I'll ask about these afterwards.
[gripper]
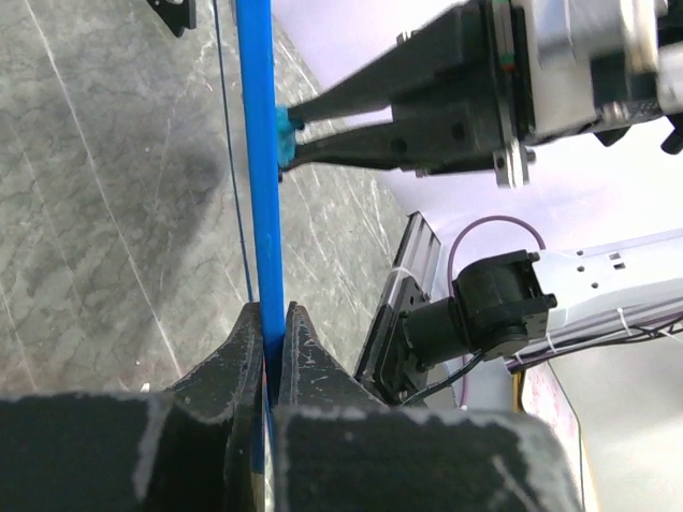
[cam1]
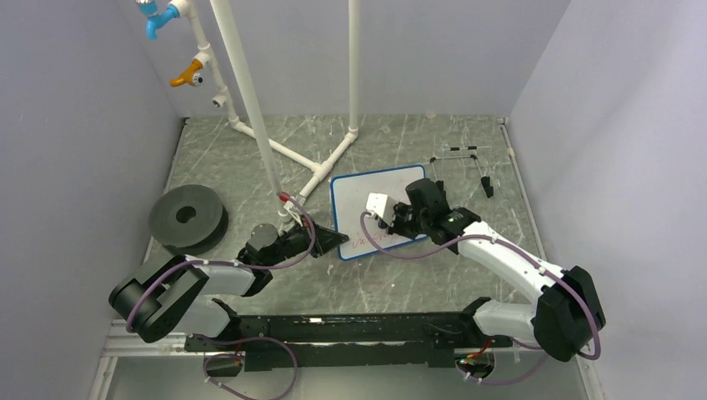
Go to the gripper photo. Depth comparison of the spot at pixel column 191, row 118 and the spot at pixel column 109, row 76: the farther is the spot at pixel column 191, row 118.
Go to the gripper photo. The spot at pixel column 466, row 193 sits 73.7 cm from the camera.
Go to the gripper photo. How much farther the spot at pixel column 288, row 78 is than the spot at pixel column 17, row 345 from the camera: 37.4 cm.
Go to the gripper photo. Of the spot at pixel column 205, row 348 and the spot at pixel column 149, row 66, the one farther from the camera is the spot at pixel column 149, row 66.
